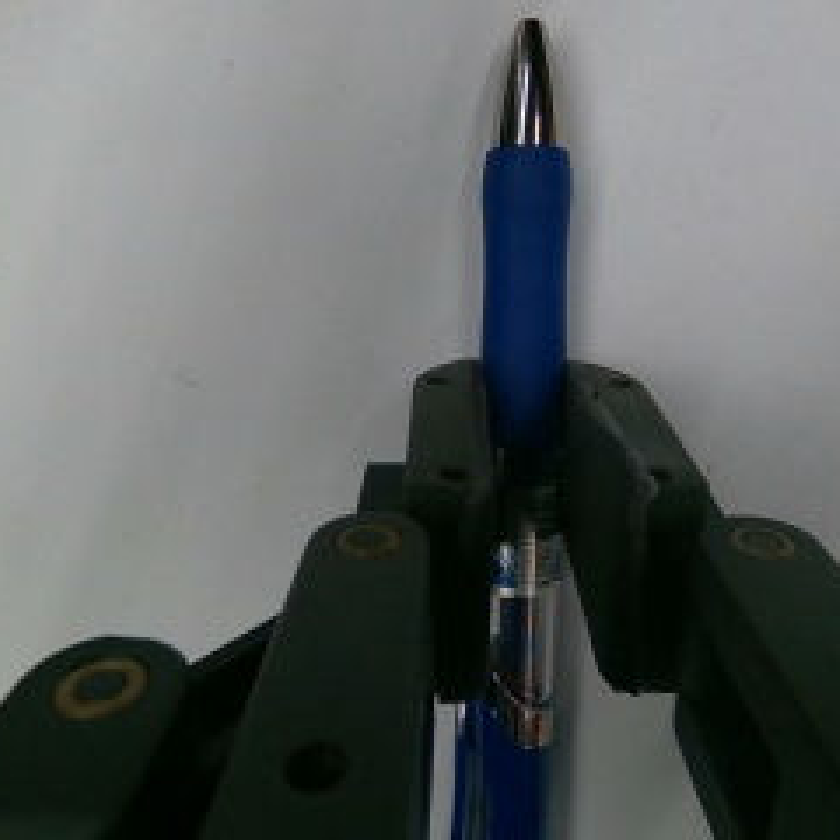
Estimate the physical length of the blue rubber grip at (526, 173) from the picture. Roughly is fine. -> 35 mm.
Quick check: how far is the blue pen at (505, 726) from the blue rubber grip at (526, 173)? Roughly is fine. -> 68 mm.
